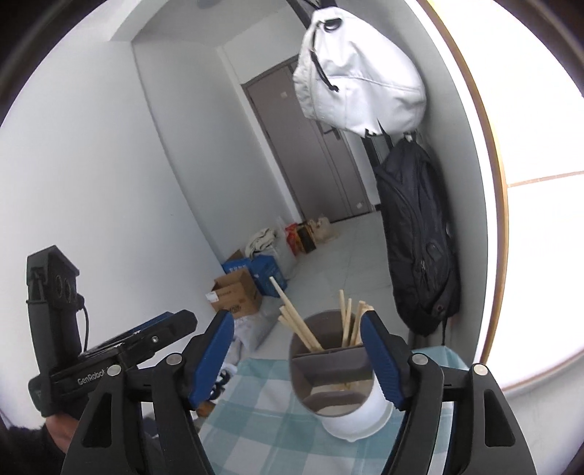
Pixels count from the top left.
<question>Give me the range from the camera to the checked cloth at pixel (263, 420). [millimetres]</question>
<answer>326 mm.</answer>
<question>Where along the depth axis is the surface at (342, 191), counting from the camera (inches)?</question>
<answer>96 in.</answer>
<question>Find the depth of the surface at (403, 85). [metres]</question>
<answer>0.23 m.</answer>
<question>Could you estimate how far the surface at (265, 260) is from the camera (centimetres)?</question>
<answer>153 cm.</answer>
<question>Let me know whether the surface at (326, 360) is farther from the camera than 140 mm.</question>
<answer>Yes.</answer>
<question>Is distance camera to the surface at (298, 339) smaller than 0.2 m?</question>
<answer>No.</answer>
